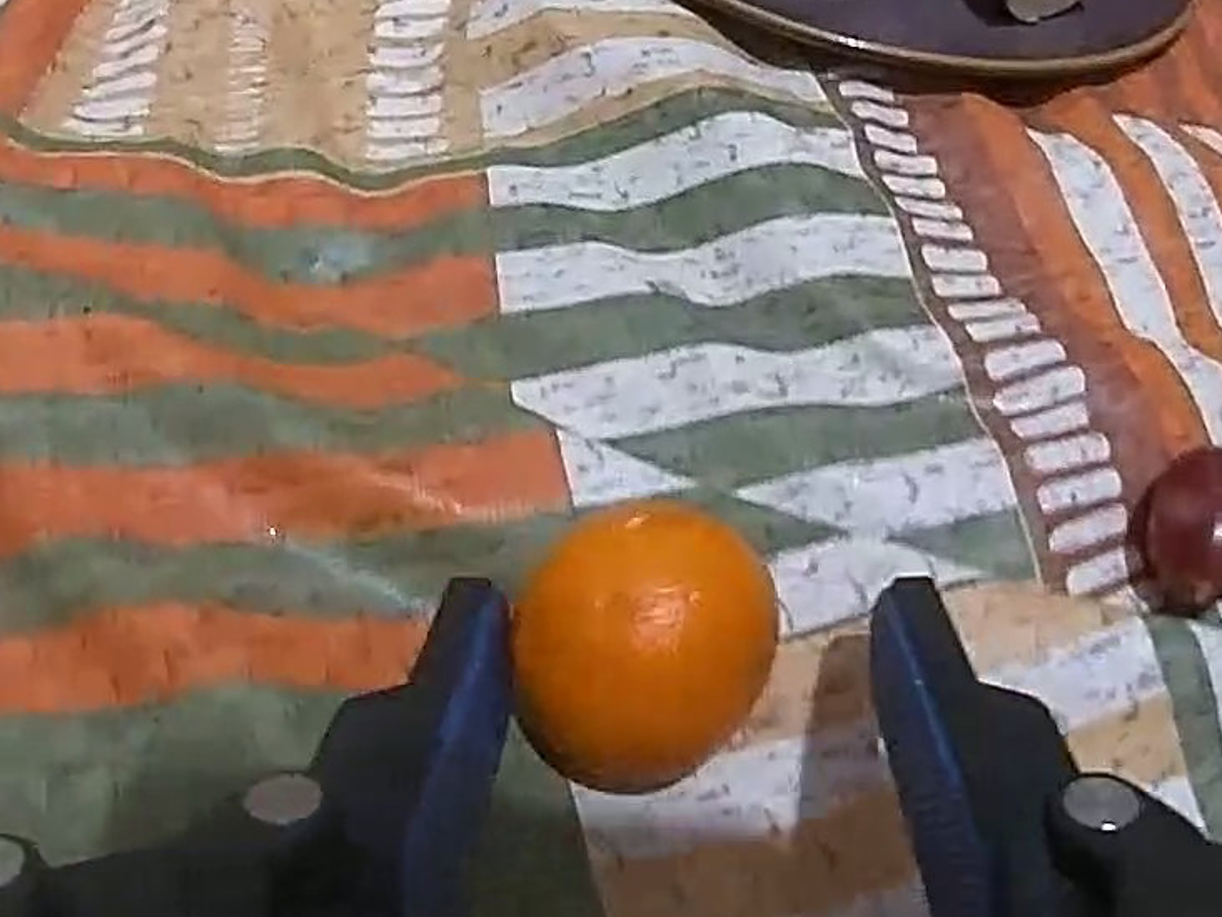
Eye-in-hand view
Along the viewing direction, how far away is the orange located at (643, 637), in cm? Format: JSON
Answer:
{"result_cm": 10.9}
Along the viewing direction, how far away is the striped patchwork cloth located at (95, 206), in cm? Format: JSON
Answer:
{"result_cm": 15.8}
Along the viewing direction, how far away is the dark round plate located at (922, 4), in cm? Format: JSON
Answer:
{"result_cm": 24.4}
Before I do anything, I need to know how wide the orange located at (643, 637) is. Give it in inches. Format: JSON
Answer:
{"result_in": 1.4}
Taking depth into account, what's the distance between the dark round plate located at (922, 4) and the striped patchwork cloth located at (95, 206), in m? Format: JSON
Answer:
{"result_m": 0.194}
